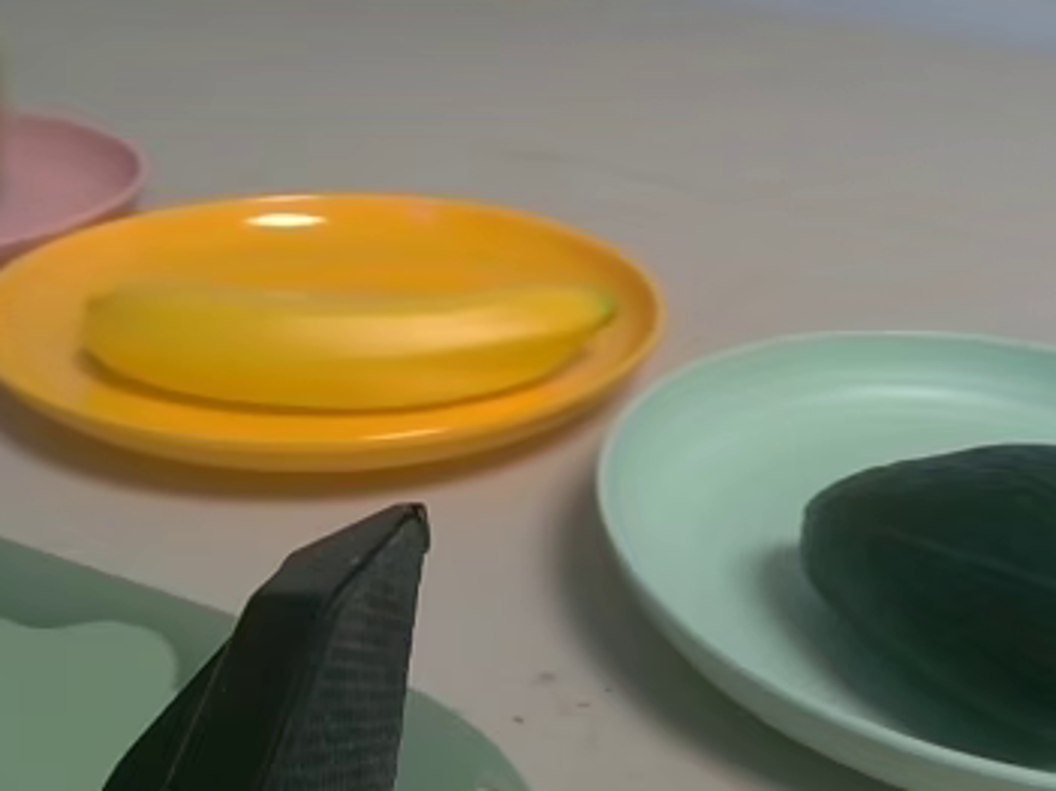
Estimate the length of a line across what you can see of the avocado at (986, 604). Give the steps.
Actual size ≈ 4.6 cm
Edge pixels: (966, 704), (1018, 447)
Size in the image = √((1018 − 966)² + (704 − 447)²) = 262 px
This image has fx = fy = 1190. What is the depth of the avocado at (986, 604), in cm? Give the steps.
Depth = focal length × actual size ÷ size in the image = 1190 × 4.6 ÷ 262 = 20.9 cm
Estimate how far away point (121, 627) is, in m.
0.236
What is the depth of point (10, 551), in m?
0.253
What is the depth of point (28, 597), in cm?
24.1
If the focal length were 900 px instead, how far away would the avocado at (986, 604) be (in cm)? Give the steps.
Depth = focal length × actual size ÷ size in the image = 900 × 4.6 ÷ 262 = 15.8 cm
